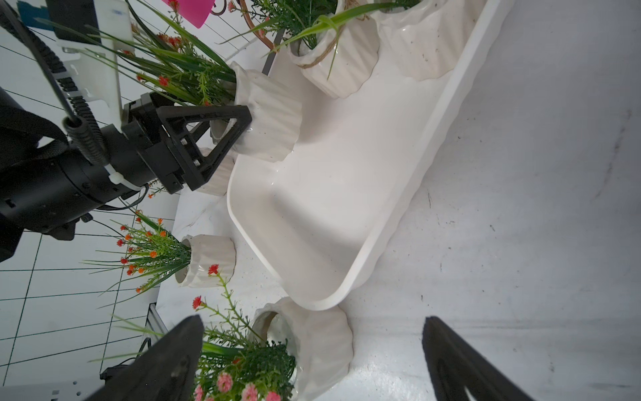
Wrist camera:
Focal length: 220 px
The red-flowered pot at (274, 131): how far in front of the fingers, along the direction the hand points, in centimetres? No need to be exact. 19
Move the end effector until it points at the red-flowered pot at (274, 131) — how far in each direction, sideways and vertical, in centimetres? No need to be exact. Count right and down as positive. (-4, -4)
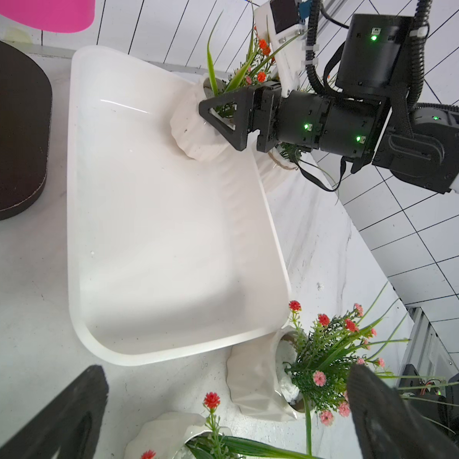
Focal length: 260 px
The potted gypsophila at (194, 133): how far in front of the fingers, along the direction the hand points, in centimetres? No need to be exact. 32
Move the end effector until it points at the potted gypsophila at (194, 133) — how far in each direction, sideways and vertical, in centimetres? No need to be exact. Positive means right and down. (-4, -4)
